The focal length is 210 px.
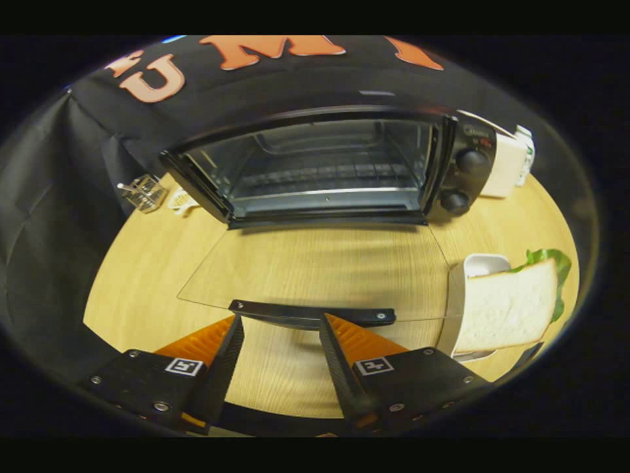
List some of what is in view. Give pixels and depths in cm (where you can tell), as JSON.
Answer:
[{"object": "white plate", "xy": [483, 265]}, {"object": "white box", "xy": [504, 164]}, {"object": "black toaster oven", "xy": [330, 164]}, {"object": "wooden table", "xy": [140, 275], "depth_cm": 36.5}, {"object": "small wire rack", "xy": [144, 192]}]

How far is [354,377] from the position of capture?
68 millimetres

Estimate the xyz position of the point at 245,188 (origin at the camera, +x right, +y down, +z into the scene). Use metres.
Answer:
(-0.118, -0.097, 0.354)

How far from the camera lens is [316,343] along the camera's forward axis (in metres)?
0.221

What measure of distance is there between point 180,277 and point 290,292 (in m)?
0.226

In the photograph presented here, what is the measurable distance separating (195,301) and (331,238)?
0.240m

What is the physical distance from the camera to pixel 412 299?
0.758 feet

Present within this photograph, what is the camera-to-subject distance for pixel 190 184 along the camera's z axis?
24.9 centimetres

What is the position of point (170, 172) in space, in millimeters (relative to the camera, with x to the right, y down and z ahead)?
(-179, -98, 218)

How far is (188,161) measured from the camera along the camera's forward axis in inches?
8.67

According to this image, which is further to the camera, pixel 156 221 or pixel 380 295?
pixel 156 221

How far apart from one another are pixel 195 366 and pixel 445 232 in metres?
0.332

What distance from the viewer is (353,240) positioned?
30.0 centimetres

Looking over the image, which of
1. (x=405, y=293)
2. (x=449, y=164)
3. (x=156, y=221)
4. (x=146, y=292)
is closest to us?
(x=449, y=164)

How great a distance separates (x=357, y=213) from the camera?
29.6 centimetres

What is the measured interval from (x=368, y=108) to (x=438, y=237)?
21.8 cm

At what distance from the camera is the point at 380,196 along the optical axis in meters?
0.296

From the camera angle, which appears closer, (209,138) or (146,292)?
(209,138)
